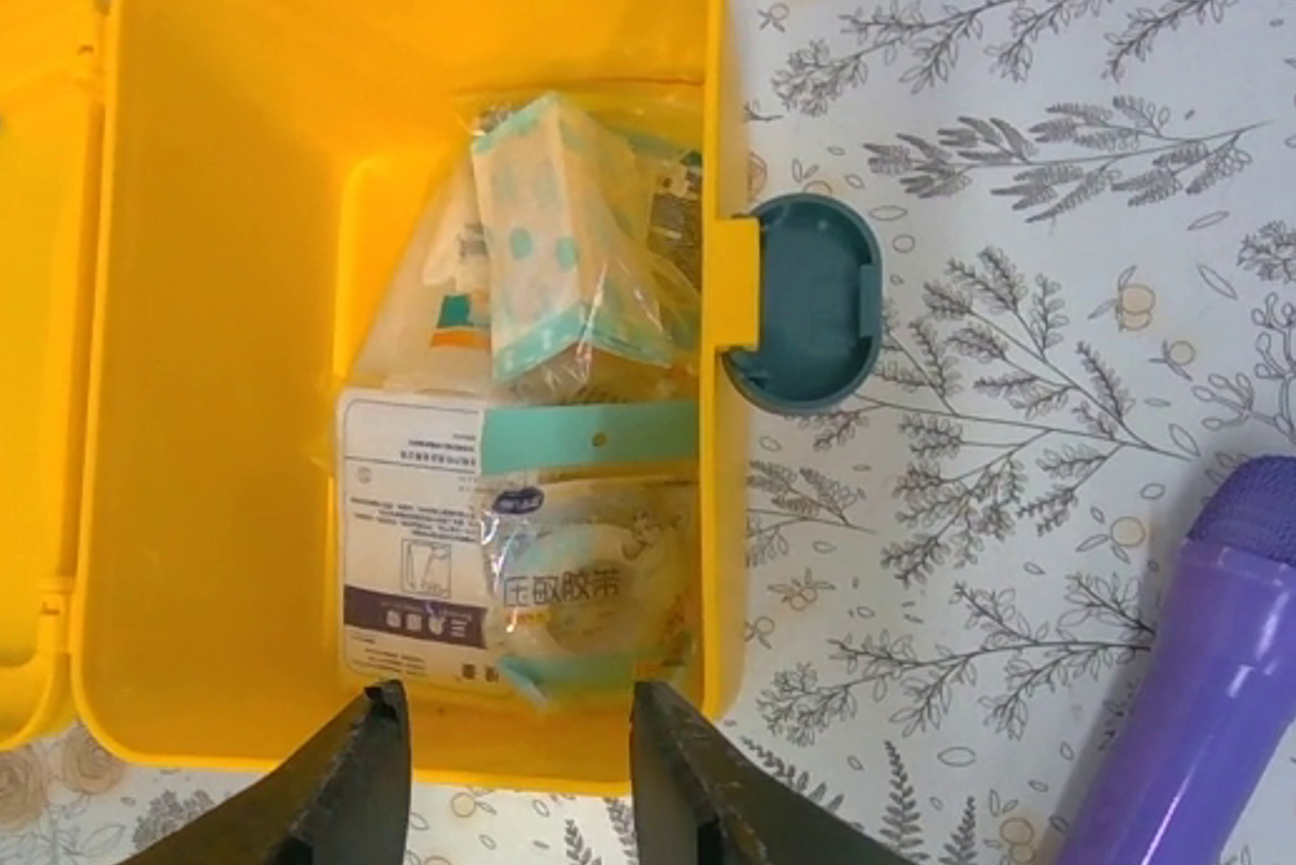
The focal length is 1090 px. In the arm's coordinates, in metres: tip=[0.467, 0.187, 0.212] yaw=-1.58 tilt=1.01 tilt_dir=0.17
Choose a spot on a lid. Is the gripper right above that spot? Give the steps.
Lid: pixel (805, 367)
Spot straight below the gripper: (706, 698)
Gap right in the image: about 0.037 m
Gap up in the image: about 0.073 m
Image right, in the arm's axes = (cos(yaw), sin(yaw)) = (cos(-1.58), sin(-1.58)) = (-0.009, -1.000)
Image up, in the arm's axes = (-sin(yaw), cos(yaw)) = (1.000, -0.009)
Move = gap right * image right + gap up * image up = 0.037 * (-0.009, -1.000) + 0.073 * (1.000, -0.009) = (0.073, -0.038) m
Target = tip + move = (0.467, 0.187) + (0.073, -0.038) = (0.540, 0.149) m
Distance to move = sqrt(0.073^2 + (-0.038)^2) = 0.082 m
Lined up (within 0.02 m)? 0.082 >= 0.02, so no
